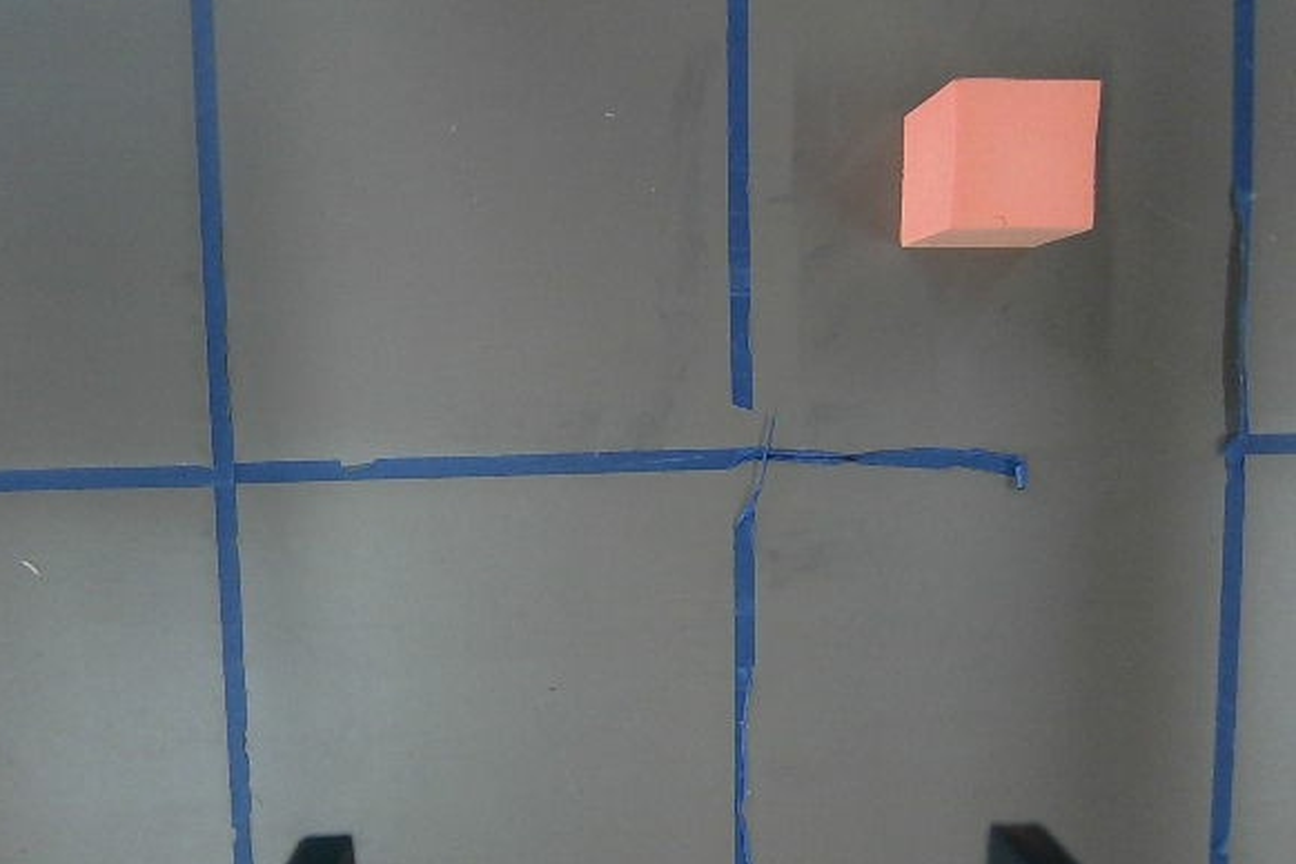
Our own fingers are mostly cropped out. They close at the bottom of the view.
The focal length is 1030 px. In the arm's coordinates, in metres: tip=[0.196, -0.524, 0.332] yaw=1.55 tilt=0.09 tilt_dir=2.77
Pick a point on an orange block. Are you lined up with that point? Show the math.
Orange block: at (1000, 150)
Going straight down, the gripper lands at: (600, 587)
Error right in the image ≈ 0.165 m
Error up in the image ≈ 0.181 m
Image right, in the arm's axes = (cos(yaw), sin(yaw)) = (cos(1.55), sin(1.55)) = (0.021, 1.000)
Image up, in the arm's axes = (-sin(yaw), cos(yaw)) = (-1.000, 0.021)
Move = error right × image right + error up × image up = 0.165 × (0.021, 1.000) + 0.181 × (-1.000, 0.021) = (-0.178, 0.169) m
Target = tip + move = (0.196, -0.524) + (-0.178, 0.169) = (0.018, -0.355) m
Length of the move = √((-0.178)² + 0.169²) = 0.245 m
Lined up (within 0.02 m)? 0.245 ≥ 0.02, so no
